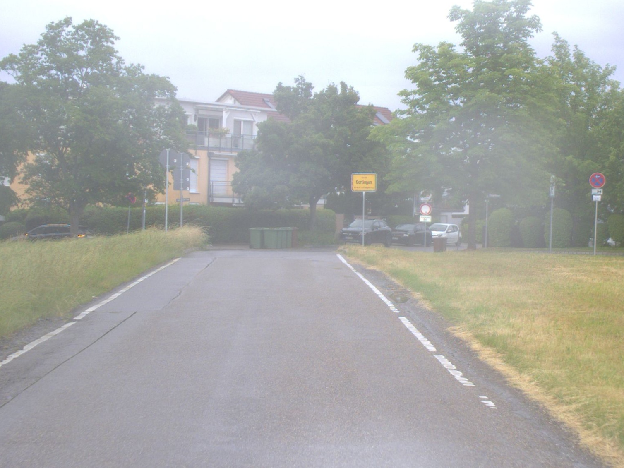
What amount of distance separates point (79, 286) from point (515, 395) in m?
11.8

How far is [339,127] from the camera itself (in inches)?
3092

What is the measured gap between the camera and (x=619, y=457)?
30.3 ft

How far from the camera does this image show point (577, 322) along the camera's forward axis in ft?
60.6

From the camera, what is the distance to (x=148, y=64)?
2458 inches

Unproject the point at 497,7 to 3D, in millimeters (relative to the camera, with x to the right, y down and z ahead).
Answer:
(6775, -8246, 51846)

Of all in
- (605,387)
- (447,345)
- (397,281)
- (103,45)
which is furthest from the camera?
(103,45)

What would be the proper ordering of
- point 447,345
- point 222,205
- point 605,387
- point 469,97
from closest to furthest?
point 605,387
point 447,345
point 469,97
point 222,205

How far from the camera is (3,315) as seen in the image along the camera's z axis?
17.0 meters

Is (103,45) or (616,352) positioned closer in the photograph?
(616,352)

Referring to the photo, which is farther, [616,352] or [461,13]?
[461,13]

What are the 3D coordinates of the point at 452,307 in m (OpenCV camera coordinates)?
(2.13, 1.11, 21.44)

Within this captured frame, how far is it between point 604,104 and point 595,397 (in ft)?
197

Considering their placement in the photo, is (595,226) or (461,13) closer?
(461,13)

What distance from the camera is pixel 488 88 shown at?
52.0m

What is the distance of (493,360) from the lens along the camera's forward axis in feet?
49.1

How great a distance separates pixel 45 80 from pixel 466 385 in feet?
161

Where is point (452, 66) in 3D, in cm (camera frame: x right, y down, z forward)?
(522, -621, 5291)

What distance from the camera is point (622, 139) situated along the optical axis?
70.5m

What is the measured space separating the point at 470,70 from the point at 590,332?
115ft

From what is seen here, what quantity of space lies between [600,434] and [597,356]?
4.77m

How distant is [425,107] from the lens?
5467 centimetres

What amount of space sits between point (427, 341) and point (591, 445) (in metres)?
7.23
